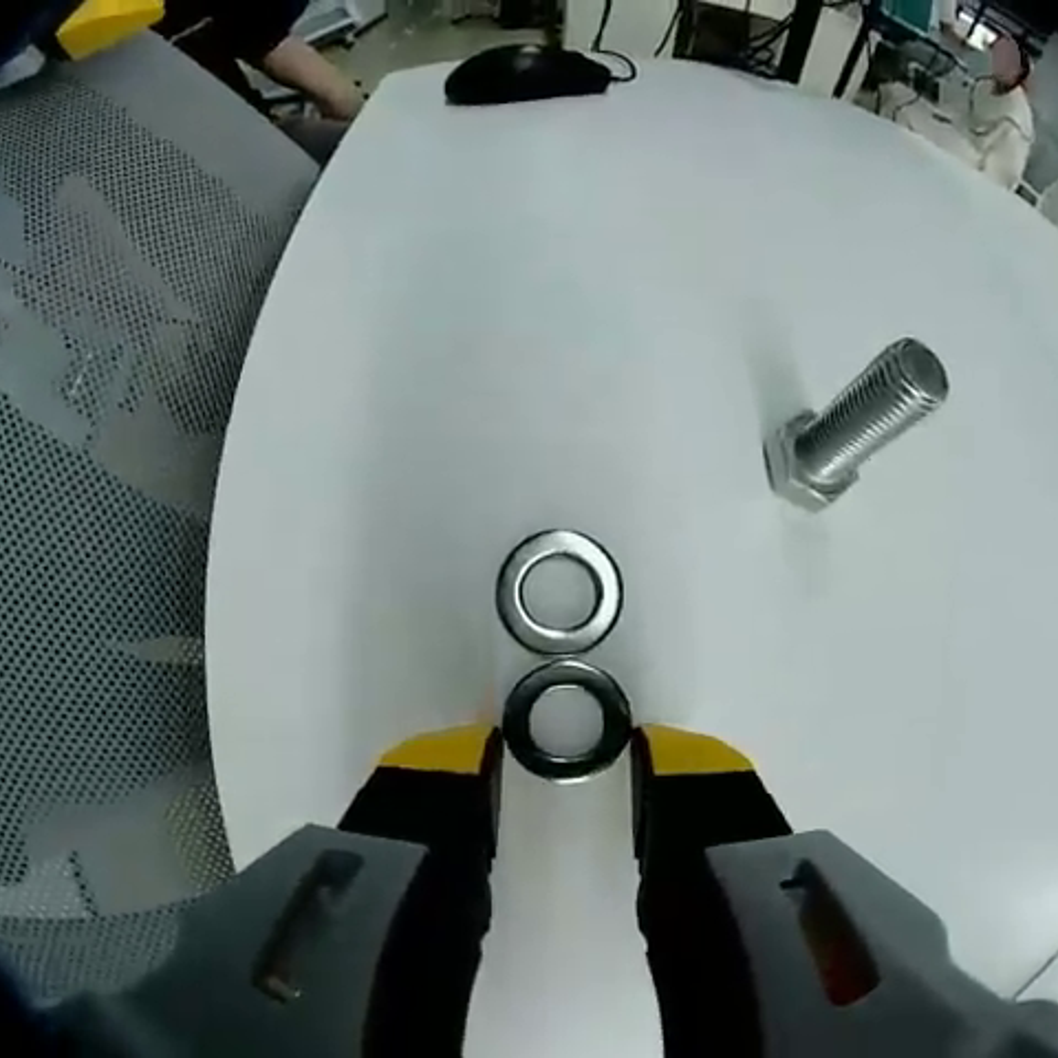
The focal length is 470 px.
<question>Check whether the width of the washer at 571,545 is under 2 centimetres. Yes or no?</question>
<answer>No.</answer>
